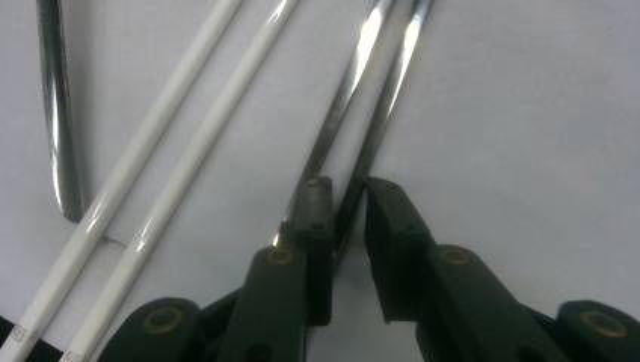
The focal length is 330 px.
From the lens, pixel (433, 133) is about 11cm away.
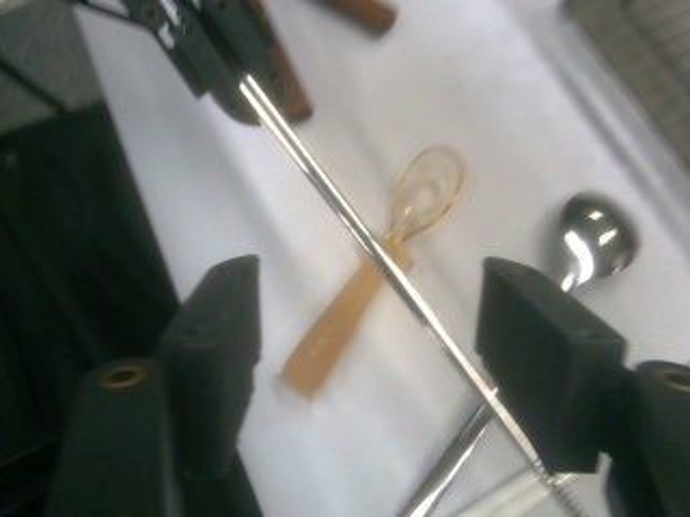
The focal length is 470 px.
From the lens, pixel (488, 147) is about 24cm away.
